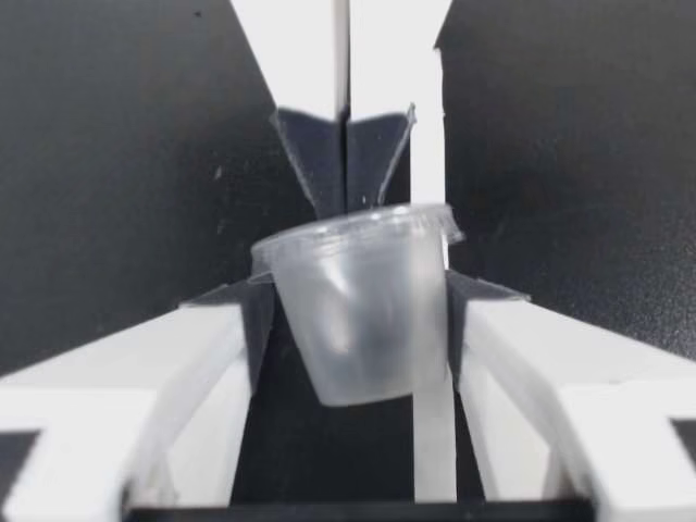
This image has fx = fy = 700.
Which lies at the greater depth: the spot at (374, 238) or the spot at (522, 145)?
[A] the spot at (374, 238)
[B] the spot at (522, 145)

B

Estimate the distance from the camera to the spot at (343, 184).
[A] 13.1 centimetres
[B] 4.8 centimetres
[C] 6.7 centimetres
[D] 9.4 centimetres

A

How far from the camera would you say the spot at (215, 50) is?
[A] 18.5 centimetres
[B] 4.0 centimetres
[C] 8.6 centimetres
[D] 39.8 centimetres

A

